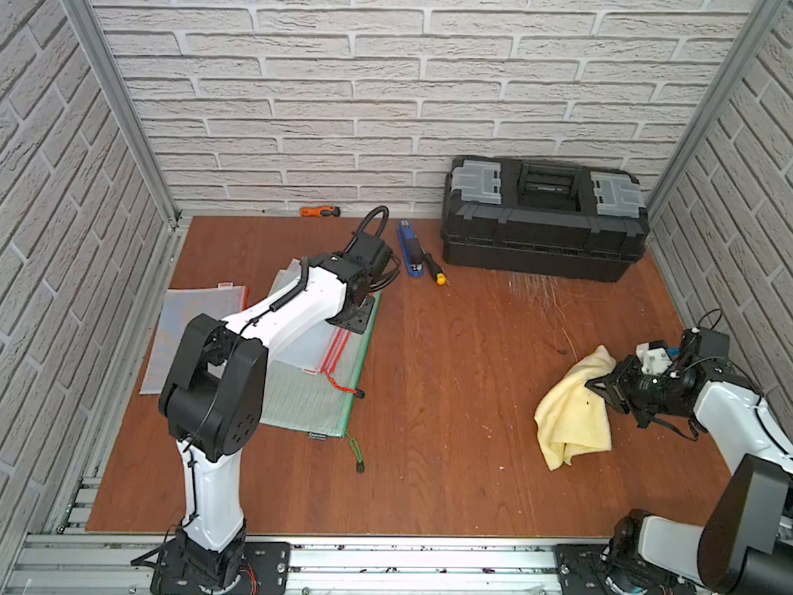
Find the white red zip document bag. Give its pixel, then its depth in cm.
(317, 348), 99.4 cm
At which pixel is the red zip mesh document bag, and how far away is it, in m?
(178, 303), 1.085 m
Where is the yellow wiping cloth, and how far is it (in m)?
(572, 421), 0.856 m
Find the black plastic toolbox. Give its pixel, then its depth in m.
(503, 216), 1.000 m
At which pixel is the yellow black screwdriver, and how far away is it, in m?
(439, 276), 1.085 m
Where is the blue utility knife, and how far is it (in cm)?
(415, 255), 108.6 cm
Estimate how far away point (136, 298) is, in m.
1.119
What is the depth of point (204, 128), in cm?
108.4
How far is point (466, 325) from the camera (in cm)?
103.7
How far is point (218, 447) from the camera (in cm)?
50.7
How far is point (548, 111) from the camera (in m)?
1.053
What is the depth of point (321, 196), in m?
1.232
